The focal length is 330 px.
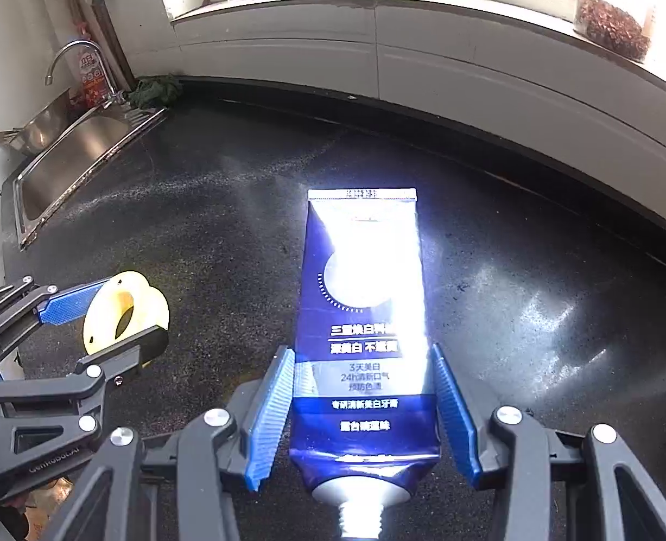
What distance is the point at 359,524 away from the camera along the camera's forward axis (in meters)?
0.08

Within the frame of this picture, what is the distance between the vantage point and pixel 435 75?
29.4 cm

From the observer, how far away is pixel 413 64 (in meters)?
0.30

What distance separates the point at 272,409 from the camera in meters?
0.09

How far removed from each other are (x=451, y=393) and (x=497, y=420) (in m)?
0.02

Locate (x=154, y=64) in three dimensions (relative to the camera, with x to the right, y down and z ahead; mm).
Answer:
(-439, -483, 597)

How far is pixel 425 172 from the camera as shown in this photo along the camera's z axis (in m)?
0.34

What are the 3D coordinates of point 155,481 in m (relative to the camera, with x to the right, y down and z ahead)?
(-0.049, 0.056, 0.067)

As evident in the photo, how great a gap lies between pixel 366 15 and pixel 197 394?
15.63 inches

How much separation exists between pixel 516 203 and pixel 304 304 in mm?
268

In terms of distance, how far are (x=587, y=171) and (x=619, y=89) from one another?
0.10 metres

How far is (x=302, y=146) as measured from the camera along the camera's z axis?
39.2 centimetres

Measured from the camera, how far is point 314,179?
0.35m

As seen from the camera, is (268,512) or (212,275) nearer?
(268,512)

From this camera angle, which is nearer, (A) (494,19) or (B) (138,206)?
(A) (494,19)

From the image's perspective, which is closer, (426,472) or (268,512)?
(426,472)

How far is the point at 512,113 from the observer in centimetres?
27.0
